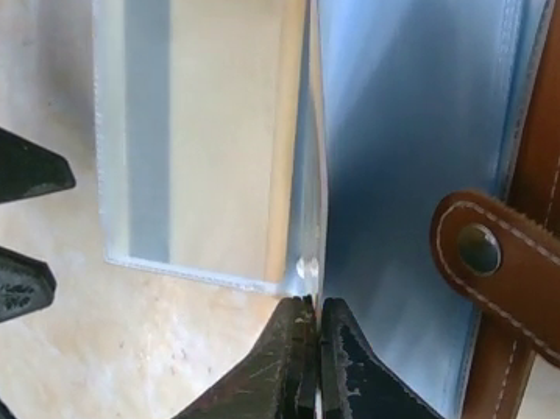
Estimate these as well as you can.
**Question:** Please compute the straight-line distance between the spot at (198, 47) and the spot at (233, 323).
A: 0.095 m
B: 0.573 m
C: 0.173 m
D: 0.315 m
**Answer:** A

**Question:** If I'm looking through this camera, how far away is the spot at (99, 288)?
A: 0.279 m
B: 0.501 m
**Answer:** A

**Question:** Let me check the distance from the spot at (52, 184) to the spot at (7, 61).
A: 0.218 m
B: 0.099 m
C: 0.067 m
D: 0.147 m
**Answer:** C

